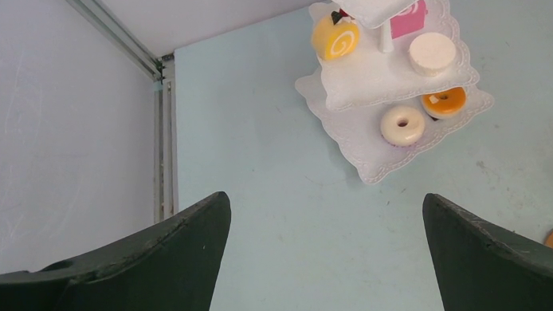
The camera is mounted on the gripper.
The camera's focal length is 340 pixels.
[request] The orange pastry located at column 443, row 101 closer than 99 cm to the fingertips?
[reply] Yes.
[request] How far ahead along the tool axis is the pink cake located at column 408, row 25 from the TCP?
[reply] 35.1 cm.
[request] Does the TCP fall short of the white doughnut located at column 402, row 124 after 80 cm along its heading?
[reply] No.
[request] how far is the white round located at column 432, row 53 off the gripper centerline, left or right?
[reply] Right by 13.4 cm.
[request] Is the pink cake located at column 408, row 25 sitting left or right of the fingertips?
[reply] Right.
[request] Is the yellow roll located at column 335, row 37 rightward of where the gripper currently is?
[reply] Yes.
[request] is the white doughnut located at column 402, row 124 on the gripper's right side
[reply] Yes.
